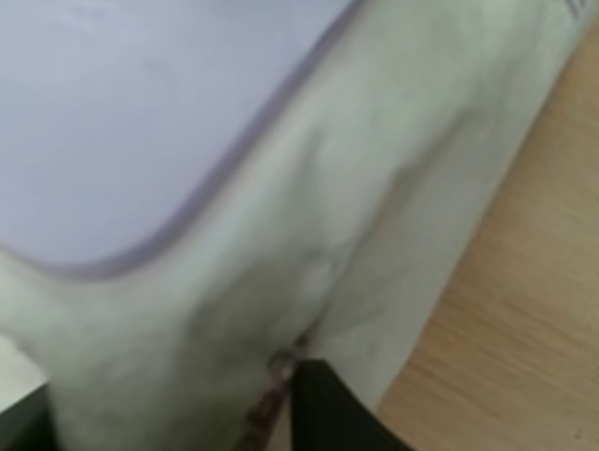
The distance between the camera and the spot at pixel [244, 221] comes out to 101 mm.
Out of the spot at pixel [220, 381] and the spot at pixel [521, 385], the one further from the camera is the spot at pixel [521, 385].
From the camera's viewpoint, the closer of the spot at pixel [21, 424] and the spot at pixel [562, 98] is the spot at pixel [21, 424].
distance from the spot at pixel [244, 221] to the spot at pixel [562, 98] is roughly 122 mm
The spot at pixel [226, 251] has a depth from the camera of 99 mm.
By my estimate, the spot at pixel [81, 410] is 96 mm from the camera.
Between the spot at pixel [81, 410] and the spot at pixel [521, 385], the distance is 104 mm.
